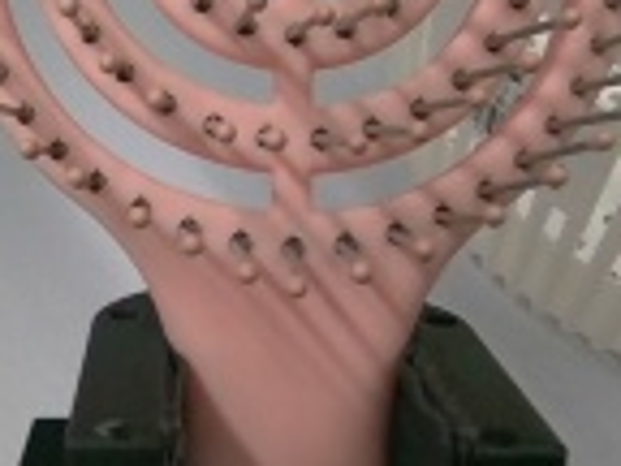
Q1. Which would the camera see as farther away: the handle at pixel [282, 407] or point [485, 308]? Format: JSON
A1. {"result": "point [485, 308]"}

Q2. Distance of point [502, 148] from camera < 0.1 metres? Format: JSON
A2. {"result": true}

Q3. Depth reading at point [511, 28] in m? Format: JSON
A3. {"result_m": 0.076}

